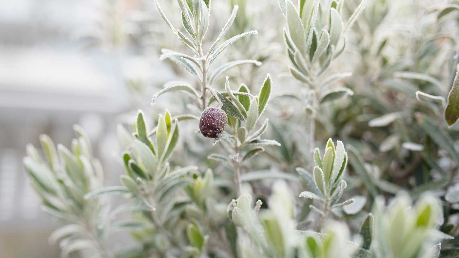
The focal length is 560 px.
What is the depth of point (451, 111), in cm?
35.4
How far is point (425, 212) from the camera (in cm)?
26.0
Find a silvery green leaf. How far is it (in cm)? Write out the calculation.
Pixel: (266, 176)
Opposite edges: (240, 176), (297, 177)
Size in pixels = sqrt((297 - 240)**2 + (177 - 176)**2) = 57 px
Real size ~ 4.0 cm
Depth = focal length * real size / size in pixels = 560 * 4.0 / 57 = 39.3 cm
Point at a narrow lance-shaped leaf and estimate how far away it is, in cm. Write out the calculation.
Pixel: (230, 66)
Opposite edges: (210, 76), (260, 62)
Size in pixels = sqrt((260 - 210)**2 + (76 - 62)**2) = 52 px
Real size ~ 3.3 cm
Depth = focal length * real size / size in pixels = 560 * 3.3 / 52 = 35.5 cm
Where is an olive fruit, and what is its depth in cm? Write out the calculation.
Pixel: (212, 122)
Opposite edges: (206, 136), (219, 108)
Size in pixels = sqrt((219 - 206)**2 + (136 - 108)**2) = 31 px
Real size ~ 1.8 cm
Depth = focal length * real size / size in pixels = 560 * 1.8 / 31 = 32.5 cm
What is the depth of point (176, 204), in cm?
43.4
